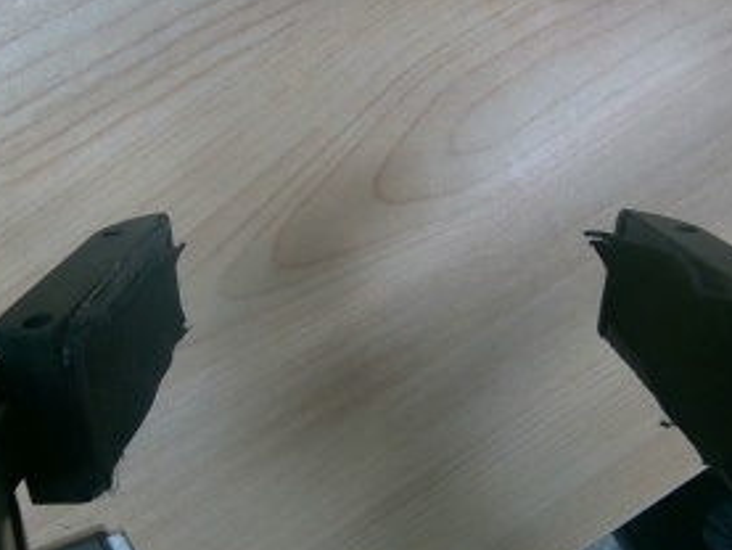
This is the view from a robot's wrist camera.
Q: Point (x=609, y=390) or point (x=77, y=337): which one is nearer the camera? Answer in JSON.
A: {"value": "point (x=77, y=337)"}
Q: Find the real distance, not the image one, between point (x=659, y=170) and point (x=38, y=392). Use meters. Round it. Answer in JSON.
A: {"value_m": 0.16}
Q: What's the range from the camera to point (x=405, y=305) (meters)? Round it. Answer in JSON.
A: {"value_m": 0.16}
Q: How far is point (x=38, y=392) from me, looking through this camera (meters)? Round it. Answer in JSON.
A: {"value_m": 0.07}
